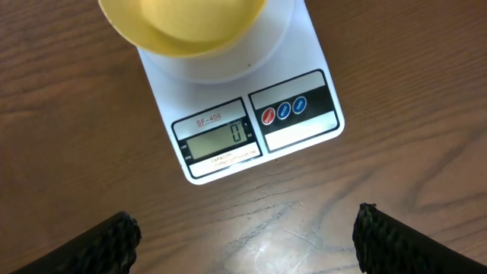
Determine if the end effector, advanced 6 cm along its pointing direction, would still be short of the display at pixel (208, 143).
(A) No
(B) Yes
B
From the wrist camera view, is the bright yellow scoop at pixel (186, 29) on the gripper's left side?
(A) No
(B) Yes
B
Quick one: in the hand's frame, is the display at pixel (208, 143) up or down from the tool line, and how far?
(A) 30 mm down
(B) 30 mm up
A
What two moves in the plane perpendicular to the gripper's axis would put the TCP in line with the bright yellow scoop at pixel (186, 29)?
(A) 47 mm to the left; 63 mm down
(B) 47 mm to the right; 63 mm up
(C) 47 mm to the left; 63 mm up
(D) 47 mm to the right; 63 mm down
C
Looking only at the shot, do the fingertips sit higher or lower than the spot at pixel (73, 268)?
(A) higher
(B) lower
A
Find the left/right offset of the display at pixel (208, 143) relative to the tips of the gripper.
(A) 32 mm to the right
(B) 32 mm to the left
B
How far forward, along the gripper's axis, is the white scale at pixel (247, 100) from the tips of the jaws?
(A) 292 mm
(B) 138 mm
B
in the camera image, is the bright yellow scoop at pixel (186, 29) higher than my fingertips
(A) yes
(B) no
A
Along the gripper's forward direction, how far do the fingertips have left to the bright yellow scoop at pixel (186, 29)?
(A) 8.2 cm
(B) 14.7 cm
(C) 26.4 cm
B
